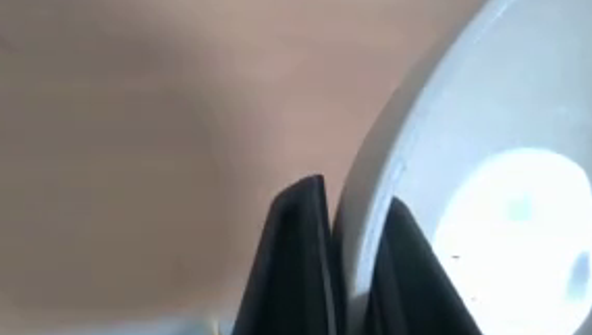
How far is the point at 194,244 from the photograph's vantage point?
0.237 metres

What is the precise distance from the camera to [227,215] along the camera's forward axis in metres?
0.247

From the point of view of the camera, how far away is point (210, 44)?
0.275 m

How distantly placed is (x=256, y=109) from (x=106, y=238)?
8.0cm

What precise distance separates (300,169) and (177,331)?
8.1cm

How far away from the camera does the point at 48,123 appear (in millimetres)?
235

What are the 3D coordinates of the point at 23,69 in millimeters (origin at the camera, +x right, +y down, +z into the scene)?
(-95, -34, 240)

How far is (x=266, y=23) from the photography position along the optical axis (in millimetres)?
291

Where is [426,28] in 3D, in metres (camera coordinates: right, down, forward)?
(0.062, -0.065, 0.327)

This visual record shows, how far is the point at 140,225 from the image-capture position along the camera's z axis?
23.2 centimetres

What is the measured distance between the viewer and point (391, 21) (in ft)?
1.049

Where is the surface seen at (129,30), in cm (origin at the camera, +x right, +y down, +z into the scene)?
(-6.3, -5.2, 26.4)

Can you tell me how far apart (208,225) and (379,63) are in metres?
0.114

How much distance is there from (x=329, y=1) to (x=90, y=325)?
177mm

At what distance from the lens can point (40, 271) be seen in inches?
8.40

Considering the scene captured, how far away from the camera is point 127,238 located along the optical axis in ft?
0.750
